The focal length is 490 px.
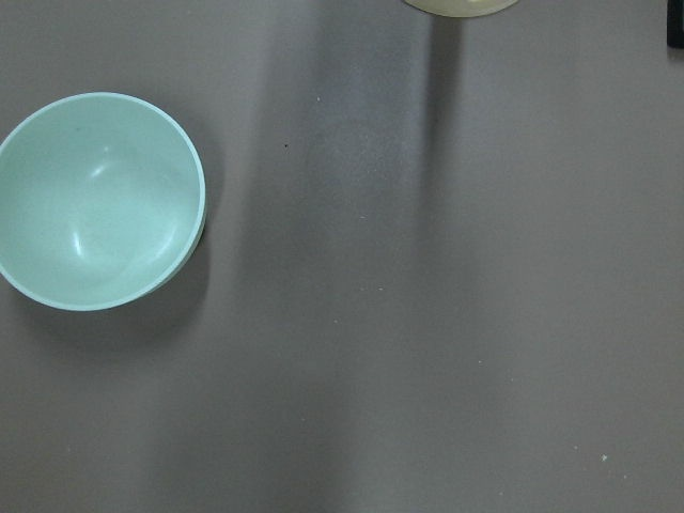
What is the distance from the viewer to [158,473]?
32.0cm

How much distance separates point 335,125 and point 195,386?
0.21m

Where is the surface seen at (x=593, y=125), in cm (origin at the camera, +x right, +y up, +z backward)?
(18.5, 9.6, -36.6)

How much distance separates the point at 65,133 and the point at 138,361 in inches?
6.27

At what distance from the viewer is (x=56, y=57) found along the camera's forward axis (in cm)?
37.4

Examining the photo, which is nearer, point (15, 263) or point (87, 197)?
point (15, 263)

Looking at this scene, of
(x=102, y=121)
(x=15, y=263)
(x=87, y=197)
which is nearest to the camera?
(x=15, y=263)

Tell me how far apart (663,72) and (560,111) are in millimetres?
88

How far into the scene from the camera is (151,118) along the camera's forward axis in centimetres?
31.6

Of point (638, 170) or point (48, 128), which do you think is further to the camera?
point (638, 170)

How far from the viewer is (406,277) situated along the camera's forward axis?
345mm

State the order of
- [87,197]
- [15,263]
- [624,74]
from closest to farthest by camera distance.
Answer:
[15,263] → [87,197] → [624,74]

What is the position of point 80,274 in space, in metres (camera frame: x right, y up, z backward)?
(-0.177, -0.013, -0.334)

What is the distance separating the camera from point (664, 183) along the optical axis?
1.174 feet

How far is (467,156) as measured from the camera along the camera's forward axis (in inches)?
14.22

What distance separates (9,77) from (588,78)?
437mm

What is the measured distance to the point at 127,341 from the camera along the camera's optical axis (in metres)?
0.34

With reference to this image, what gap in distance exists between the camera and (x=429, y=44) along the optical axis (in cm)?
37.7

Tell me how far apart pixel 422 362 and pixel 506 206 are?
0.13 m

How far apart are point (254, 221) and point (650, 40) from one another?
1.090 ft

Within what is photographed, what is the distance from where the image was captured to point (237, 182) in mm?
357

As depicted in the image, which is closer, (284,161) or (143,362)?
(143,362)

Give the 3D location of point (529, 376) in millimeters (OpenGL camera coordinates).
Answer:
(125, -82, -333)
